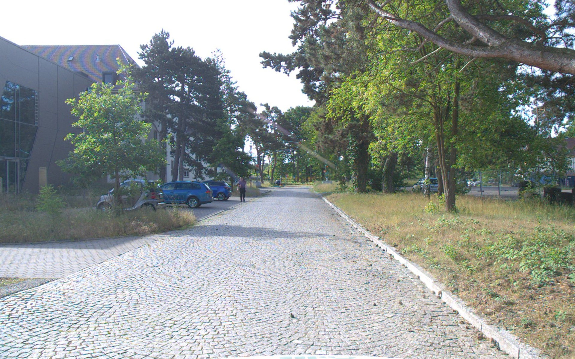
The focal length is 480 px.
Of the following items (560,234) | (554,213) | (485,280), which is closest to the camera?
(485,280)

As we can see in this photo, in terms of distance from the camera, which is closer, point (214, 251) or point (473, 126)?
point (214, 251)

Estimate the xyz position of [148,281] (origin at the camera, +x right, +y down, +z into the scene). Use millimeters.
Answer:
(-2180, 1522, 7311)

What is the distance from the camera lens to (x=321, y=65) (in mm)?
13122

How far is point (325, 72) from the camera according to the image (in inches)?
525

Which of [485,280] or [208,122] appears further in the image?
[208,122]

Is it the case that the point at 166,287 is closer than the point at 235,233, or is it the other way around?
the point at 166,287

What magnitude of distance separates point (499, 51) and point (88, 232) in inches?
430

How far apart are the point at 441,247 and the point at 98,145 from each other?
12.1m

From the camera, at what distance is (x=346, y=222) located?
18179 millimetres

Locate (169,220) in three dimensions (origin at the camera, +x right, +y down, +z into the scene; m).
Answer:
(-4.03, 1.39, 15.90)

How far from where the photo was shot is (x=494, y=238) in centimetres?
982

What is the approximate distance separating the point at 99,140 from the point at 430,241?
12.0 meters

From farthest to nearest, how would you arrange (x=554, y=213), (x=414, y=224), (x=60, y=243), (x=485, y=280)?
(x=554, y=213) → (x=414, y=224) → (x=60, y=243) → (x=485, y=280)

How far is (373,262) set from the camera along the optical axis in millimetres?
8840

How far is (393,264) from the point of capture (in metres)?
8.81

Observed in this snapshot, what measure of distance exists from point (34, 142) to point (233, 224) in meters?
24.5

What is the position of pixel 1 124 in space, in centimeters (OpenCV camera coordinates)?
(-1854, -318, 3085)

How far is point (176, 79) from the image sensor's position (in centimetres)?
5363

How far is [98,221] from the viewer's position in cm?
1447

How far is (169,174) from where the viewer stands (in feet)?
232

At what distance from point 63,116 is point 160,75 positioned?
16503 mm

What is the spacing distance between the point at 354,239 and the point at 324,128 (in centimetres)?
2386
